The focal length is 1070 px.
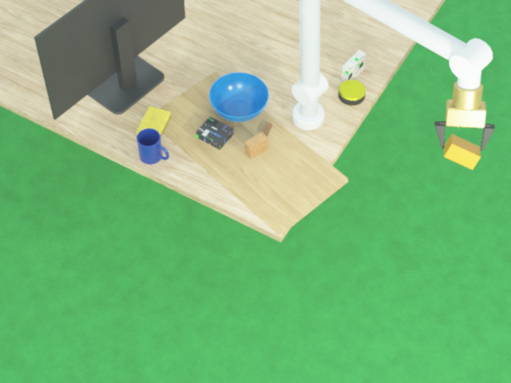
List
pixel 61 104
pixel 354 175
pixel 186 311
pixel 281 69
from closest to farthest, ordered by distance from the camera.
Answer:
pixel 61 104 < pixel 281 69 < pixel 186 311 < pixel 354 175

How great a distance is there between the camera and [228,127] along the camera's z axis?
3.25 meters

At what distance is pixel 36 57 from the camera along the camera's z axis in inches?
135.98

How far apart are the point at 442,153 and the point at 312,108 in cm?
114.8

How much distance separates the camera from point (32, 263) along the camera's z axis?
12.845ft

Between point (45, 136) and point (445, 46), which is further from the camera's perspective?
point (45, 136)

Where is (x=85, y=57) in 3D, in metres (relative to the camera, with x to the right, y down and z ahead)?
(-0.498, -0.395, 3.138)

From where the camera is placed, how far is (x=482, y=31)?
4.61 meters

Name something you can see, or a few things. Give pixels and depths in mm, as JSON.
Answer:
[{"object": "box", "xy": [256, 145], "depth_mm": 3176}, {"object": "sponge", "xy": [155, 120], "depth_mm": 3265}]

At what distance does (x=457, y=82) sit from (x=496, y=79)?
1.77m

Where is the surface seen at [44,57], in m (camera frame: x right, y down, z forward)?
(-0.590, -0.374, 2.987)

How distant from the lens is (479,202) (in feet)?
13.39

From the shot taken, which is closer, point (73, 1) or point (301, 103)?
point (301, 103)

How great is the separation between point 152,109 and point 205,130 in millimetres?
187

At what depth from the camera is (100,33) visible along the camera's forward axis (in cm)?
313.0

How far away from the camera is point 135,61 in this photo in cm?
342.9

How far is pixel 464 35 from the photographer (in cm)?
459.2

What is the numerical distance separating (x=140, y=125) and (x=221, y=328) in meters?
0.88
